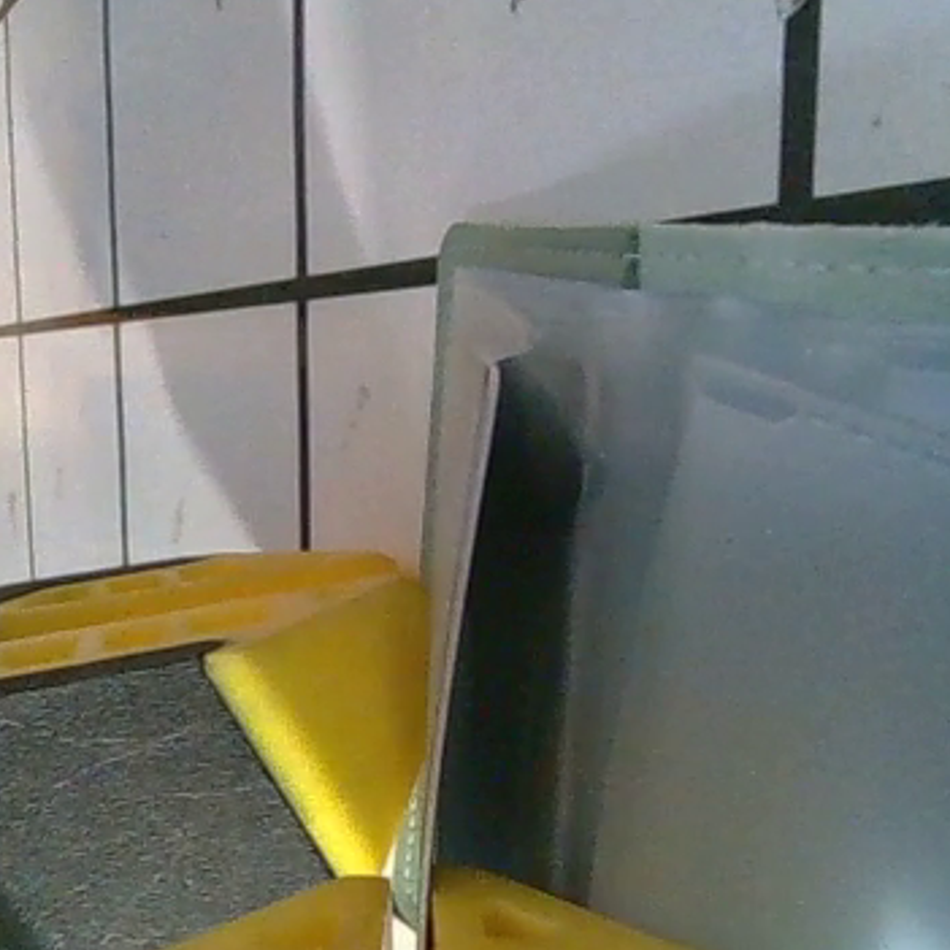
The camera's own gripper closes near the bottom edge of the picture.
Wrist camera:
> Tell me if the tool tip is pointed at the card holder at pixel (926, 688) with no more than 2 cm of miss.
No.
